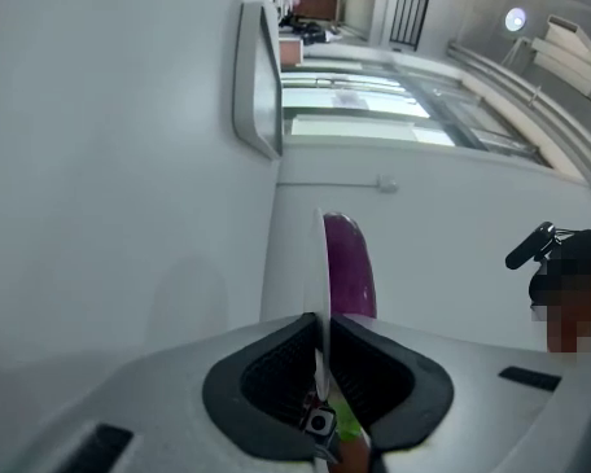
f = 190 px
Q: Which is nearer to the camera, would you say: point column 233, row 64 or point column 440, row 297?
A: Point column 233, row 64
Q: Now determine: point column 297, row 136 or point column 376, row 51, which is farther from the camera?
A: Point column 376, row 51
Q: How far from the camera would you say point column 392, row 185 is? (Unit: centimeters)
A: ~80.8 cm
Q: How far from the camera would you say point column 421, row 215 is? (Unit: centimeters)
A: ~75.2 cm
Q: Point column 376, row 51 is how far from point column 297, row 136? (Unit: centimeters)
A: ~365.4 cm
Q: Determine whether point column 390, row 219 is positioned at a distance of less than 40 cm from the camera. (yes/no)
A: No
